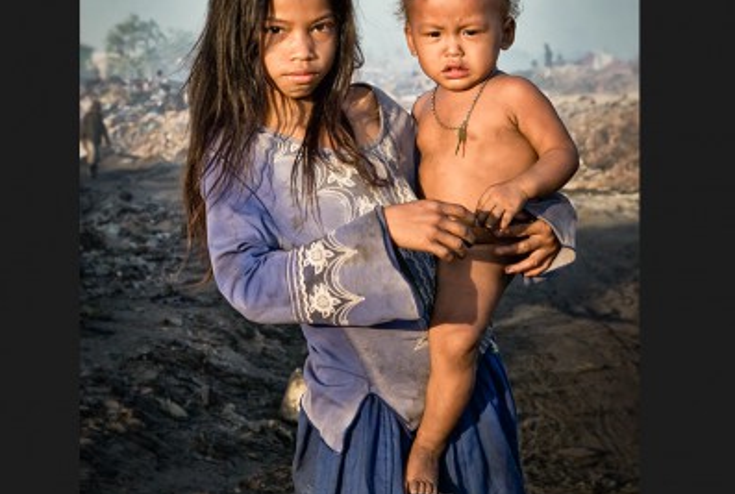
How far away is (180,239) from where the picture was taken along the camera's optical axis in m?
7.19

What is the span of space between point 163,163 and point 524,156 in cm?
461

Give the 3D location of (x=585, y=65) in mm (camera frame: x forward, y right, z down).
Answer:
(6936, 1020, -847)

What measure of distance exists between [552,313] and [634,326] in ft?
1.29

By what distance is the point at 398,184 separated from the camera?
3.01 m

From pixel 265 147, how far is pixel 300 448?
637 mm

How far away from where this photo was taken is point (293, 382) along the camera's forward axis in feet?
20.2

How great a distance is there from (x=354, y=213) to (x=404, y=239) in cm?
27

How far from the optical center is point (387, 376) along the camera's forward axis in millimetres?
2969

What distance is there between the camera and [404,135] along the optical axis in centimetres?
312

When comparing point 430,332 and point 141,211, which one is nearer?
point 430,332

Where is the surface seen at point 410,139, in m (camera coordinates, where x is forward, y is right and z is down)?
(3.13, 0.09, -0.23)

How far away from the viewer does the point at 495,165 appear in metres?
3.04

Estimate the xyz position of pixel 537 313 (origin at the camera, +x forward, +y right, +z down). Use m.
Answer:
(7.21, 0.82, 0.32)

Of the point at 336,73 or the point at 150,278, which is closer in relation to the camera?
the point at 336,73

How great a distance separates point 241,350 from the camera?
660 centimetres

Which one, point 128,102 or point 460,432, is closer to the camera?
point 460,432

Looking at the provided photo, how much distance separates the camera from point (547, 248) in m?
2.95

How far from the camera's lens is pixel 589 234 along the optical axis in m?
7.35

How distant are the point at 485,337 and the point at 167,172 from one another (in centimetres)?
453

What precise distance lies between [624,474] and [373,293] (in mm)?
3492

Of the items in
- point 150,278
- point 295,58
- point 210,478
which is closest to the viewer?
point 295,58

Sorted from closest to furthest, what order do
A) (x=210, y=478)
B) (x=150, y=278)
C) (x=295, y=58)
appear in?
(x=295, y=58)
(x=210, y=478)
(x=150, y=278)
